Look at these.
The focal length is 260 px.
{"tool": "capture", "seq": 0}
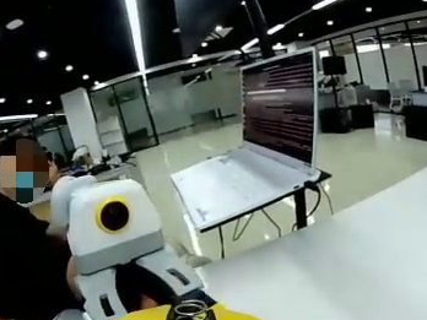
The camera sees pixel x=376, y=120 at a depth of 4.47 meters.
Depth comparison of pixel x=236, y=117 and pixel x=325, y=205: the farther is pixel x=236, y=117.
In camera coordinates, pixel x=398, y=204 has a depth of 0.56 meters.
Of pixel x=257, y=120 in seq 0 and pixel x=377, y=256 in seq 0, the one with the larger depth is pixel x=257, y=120 in seq 0.
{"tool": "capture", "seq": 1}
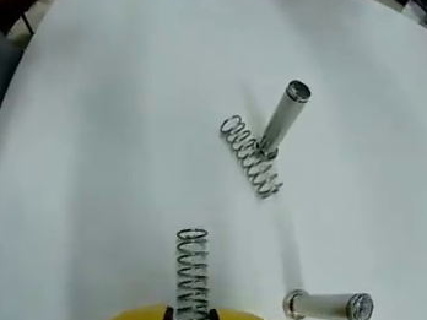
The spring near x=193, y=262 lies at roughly 0.13 meters from the camera.
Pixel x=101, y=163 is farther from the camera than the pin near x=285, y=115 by 0.02 meters.
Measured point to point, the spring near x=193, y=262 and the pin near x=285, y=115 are 0.09 meters apart.
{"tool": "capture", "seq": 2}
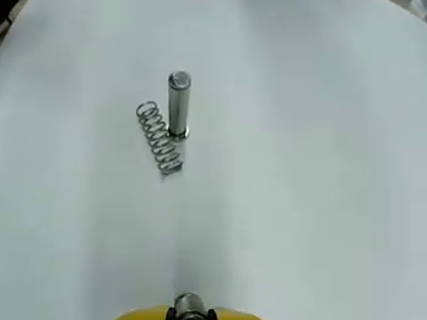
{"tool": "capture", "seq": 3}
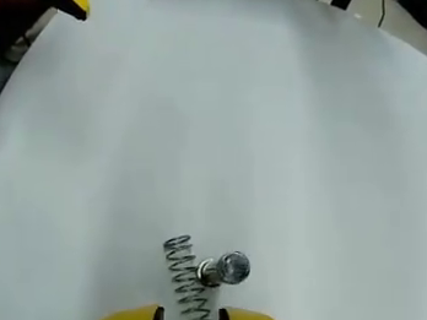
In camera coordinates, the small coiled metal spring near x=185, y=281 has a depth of 0.13 meters.
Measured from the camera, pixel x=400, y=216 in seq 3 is 0.17 meters away.
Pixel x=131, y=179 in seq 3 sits 0.15 meters from the camera.
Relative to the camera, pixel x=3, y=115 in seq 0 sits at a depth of 4.35 meters.
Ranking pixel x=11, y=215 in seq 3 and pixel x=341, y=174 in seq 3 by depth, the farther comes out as pixel x=341, y=174 in seq 3.
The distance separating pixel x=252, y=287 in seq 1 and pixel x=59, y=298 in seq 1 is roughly 0.11 meters.
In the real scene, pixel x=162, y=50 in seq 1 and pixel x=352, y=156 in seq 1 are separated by 0.17 meters, point to point.
